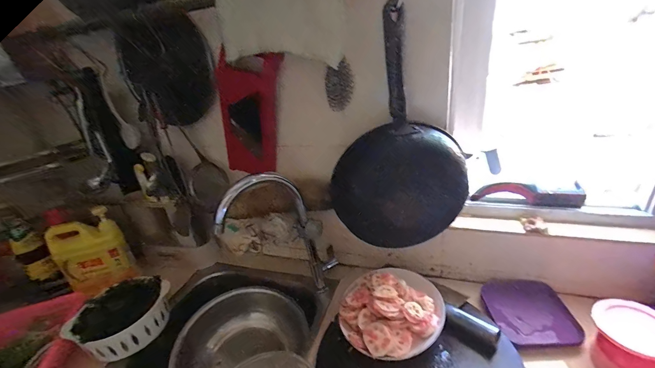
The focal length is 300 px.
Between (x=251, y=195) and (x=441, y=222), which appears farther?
(x=251, y=195)

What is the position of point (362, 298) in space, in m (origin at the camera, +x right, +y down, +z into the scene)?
(0.067, 0.217, 0.570)

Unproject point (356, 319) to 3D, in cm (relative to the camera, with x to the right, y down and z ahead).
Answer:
(5.5, 25.4, 56.4)

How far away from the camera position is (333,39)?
49.9cm

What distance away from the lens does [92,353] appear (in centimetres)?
60.7

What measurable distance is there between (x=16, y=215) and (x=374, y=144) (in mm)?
909

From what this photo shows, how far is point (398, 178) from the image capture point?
564mm

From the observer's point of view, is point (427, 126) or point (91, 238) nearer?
point (427, 126)

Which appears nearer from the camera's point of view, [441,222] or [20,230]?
[441,222]

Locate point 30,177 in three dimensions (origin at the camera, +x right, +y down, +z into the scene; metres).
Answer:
(-0.708, -0.016, 0.743)

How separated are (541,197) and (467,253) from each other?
0.644 feet

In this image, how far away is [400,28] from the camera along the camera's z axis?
1.493 feet

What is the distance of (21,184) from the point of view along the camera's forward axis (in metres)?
0.74

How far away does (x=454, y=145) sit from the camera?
527 millimetres

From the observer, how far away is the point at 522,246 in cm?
61.5

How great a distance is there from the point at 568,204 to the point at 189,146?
0.90m

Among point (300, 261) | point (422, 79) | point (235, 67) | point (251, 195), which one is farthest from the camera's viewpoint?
point (300, 261)

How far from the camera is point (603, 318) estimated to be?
0.48 meters

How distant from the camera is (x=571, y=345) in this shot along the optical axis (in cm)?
53.0

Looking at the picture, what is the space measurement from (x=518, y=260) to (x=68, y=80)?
1053 mm

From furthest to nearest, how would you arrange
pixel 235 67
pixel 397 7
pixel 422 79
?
pixel 235 67 → pixel 422 79 → pixel 397 7

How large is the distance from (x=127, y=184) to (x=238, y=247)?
1.322 feet

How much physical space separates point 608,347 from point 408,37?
23.18 inches
